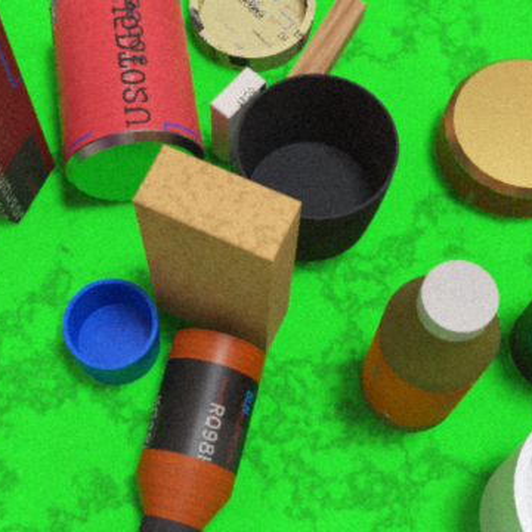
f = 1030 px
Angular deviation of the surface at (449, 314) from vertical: 90°
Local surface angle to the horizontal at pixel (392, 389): 90°
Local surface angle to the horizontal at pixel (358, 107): 87°
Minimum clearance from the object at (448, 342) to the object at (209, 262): 47 mm
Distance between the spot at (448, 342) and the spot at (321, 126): 186 mm
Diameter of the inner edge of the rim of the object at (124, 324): 43 mm
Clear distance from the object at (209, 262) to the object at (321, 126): 23 mm
